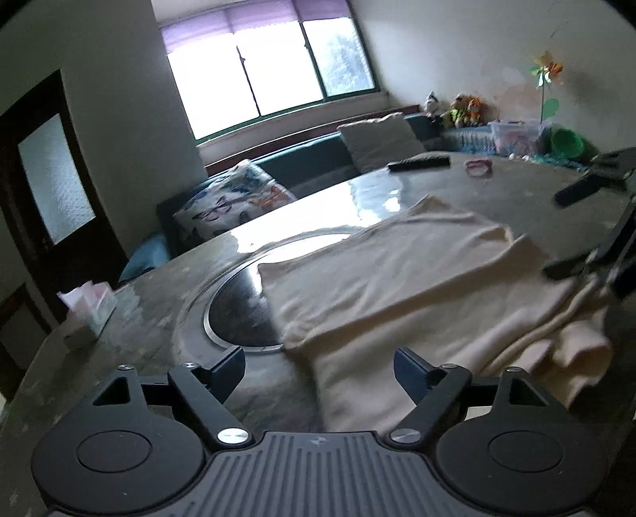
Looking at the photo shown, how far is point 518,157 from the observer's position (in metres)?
1.325

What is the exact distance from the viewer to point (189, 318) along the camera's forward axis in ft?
1.136

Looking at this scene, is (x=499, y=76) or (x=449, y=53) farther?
(x=449, y=53)

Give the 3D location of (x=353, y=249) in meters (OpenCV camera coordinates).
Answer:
(0.041, -0.037, 0.362)

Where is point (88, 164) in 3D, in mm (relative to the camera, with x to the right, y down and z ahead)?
(-1568, -777, 1418)

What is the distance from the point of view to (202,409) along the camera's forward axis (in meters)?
0.071

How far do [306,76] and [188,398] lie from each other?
3.135 meters

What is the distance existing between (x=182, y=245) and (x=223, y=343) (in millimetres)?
1529

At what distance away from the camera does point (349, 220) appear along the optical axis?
0.458 m

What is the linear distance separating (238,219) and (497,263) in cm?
143.5

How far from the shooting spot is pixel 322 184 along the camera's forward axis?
1.981 meters

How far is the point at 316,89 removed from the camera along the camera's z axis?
2.533 meters

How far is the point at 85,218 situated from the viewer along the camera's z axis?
1776 millimetres

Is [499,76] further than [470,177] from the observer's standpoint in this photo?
Yes

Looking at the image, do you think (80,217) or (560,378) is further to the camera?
(80,217)

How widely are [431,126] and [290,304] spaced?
8.044 feet

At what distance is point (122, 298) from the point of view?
487 mm

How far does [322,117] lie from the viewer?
2.534 meters

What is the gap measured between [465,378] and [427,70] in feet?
9.453

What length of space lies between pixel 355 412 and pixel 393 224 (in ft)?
0.929

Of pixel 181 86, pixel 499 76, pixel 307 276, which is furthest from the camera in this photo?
pixel 181 86

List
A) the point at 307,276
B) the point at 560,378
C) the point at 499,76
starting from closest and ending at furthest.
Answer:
the point at 560,378
the point at 307,276
the point at 499,76

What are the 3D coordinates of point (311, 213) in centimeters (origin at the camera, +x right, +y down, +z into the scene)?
(-1.8, -12.2, 54.1)
